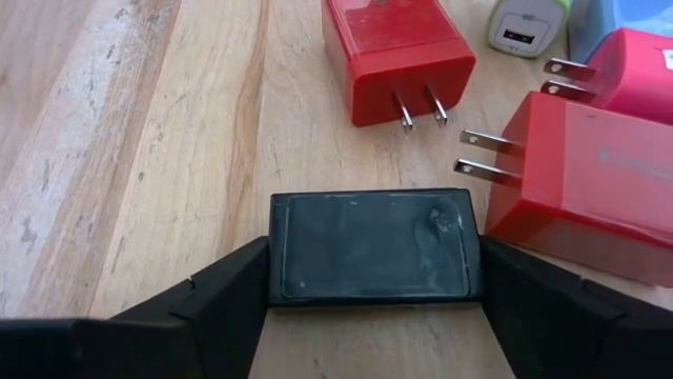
For a straight-on approach to the blue block, shift the end effector nine centimetres right and seven centimetres up.
Depth-wise, along the approach, the blue block lies in front of the fingers by five centimetres.
